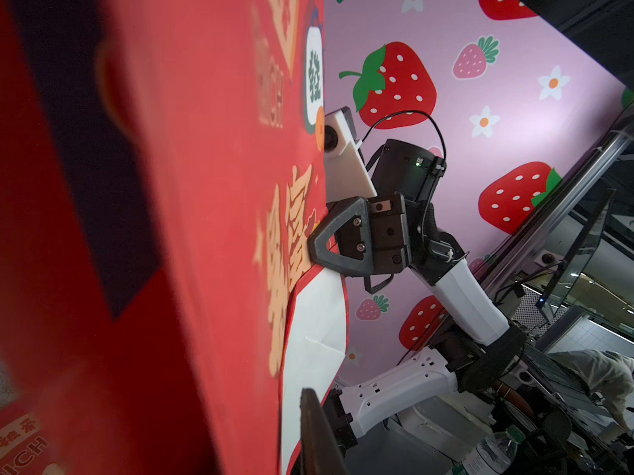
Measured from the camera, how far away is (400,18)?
583 millimetres

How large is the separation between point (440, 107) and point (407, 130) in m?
0.077

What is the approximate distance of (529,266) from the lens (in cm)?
64.9

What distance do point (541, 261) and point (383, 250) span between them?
1.966ft

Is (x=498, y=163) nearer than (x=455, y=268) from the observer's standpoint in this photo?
No

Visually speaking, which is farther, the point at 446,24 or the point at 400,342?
the point at 400,342

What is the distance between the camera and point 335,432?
0.432 meters

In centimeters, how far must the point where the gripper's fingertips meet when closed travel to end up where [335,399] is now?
44.2

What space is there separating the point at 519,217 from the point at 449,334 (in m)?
0.364

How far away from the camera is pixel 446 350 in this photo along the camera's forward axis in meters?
0.455

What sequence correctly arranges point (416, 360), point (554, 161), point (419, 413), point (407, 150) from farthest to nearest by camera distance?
point (419, 413) → point (554, 161) → point (416, 360) → point (407, 150)

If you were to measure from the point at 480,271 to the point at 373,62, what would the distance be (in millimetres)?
520

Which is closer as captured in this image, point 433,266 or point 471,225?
point 433,266

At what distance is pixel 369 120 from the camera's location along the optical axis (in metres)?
0.626

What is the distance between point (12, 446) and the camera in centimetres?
27.2

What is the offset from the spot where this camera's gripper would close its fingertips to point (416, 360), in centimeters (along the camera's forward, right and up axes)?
(38.2, 17.9, -14.8)

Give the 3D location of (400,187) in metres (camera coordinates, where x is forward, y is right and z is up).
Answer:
(0.312, 0.092, 0.052)

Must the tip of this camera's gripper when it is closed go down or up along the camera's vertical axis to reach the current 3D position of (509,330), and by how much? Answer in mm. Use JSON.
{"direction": "down", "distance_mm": 79}

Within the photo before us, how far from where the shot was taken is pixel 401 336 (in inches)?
28.55

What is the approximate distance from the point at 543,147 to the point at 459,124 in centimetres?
17.9

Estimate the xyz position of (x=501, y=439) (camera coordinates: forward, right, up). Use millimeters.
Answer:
(666, 439, -456)

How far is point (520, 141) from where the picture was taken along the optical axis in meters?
0.616

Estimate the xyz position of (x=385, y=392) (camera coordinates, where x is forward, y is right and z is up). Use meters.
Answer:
(0.458, 0.114, -0.248)

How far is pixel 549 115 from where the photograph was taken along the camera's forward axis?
0.603m

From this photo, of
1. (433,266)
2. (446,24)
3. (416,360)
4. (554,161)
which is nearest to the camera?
(433,266)

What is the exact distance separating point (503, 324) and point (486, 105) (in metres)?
0.432
